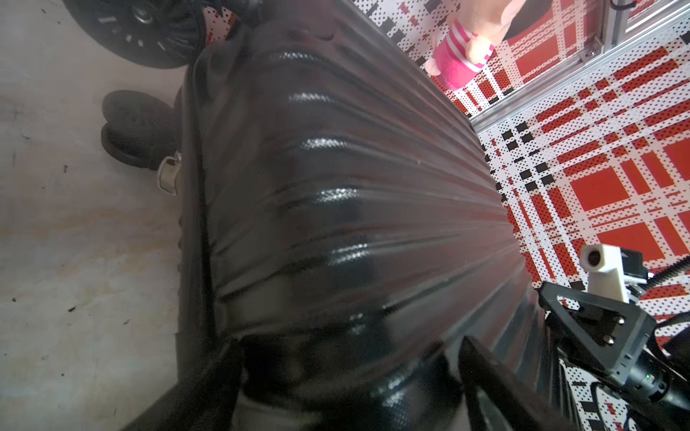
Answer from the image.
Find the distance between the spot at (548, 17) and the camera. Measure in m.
~0.422 m
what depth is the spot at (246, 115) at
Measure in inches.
~4.0 in
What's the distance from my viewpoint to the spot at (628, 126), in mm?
~480 mm
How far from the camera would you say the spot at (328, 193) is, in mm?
~94 mm
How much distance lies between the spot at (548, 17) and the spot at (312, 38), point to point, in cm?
~53.1 cm
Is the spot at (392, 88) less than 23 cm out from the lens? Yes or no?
Yes
